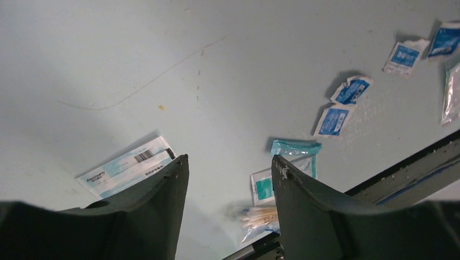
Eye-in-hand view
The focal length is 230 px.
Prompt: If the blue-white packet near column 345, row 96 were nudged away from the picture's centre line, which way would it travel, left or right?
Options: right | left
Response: right

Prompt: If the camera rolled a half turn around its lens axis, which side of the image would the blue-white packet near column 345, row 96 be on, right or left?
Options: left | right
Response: left

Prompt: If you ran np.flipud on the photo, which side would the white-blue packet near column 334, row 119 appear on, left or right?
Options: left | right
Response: right

